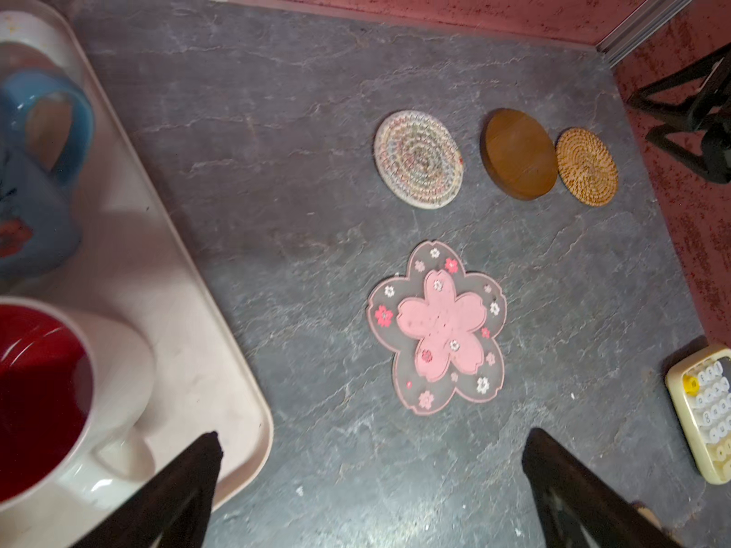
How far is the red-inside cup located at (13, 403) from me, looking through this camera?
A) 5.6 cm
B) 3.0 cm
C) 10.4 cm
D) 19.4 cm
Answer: D)
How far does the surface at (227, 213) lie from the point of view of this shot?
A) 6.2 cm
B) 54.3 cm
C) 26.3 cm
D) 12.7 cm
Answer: C)
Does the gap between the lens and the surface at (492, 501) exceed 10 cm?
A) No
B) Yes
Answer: B)
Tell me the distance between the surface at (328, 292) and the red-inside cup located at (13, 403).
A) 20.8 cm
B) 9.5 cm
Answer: A)
